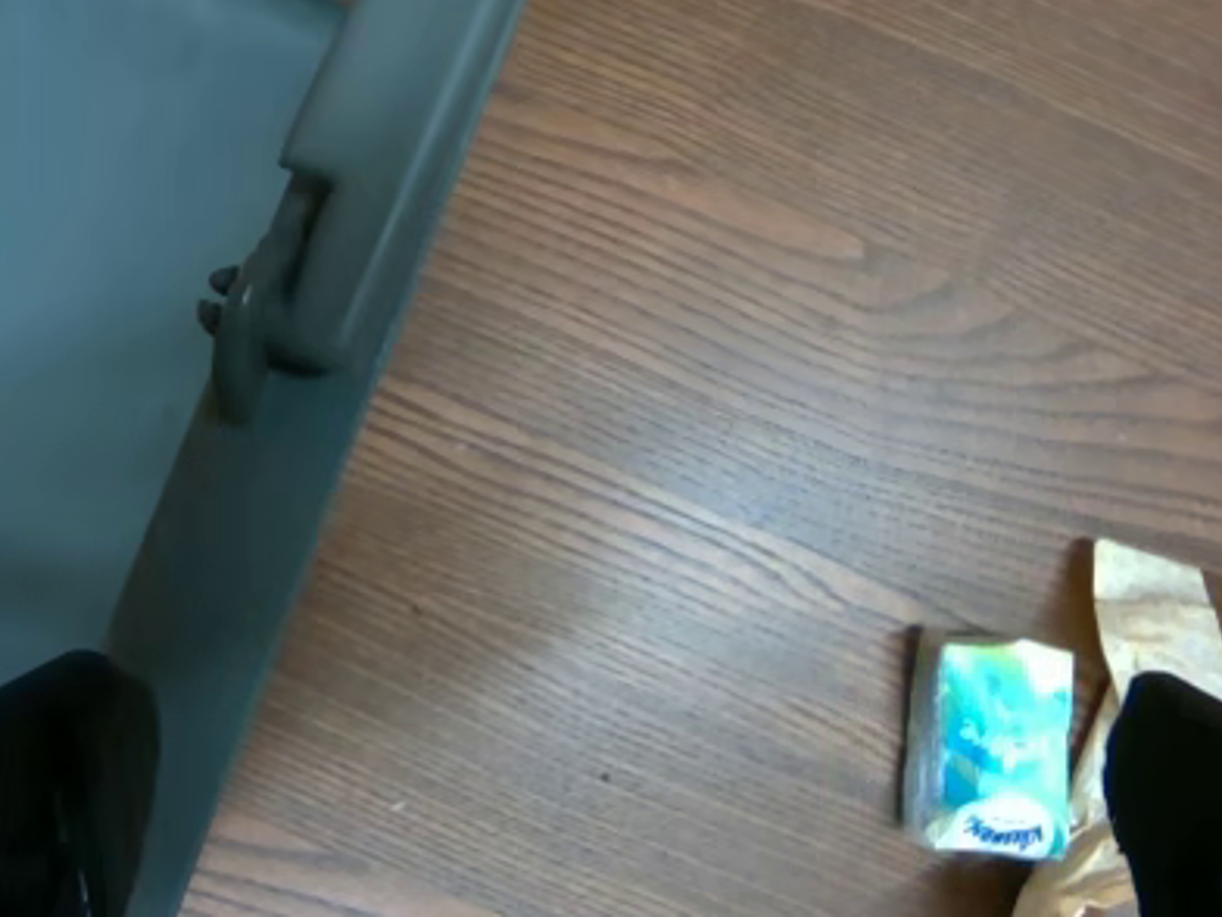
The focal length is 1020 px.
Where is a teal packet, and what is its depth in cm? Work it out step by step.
Pixel: (986, 687)
Edges: (982, 849), (998, 644)
Size in pixels = sqrt((998 - 982)^2 + (849 - 644)^2) = 206 px
Actual size: about 7.1 cm
Distance = focal length * actual size / size in pixels = 1020 * 7.1 / 206 = 35.2 cm
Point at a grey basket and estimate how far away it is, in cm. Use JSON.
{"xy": [4, 10], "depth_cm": 34.8}
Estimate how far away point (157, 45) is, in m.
0.354
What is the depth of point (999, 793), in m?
0.349
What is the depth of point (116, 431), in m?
0.335
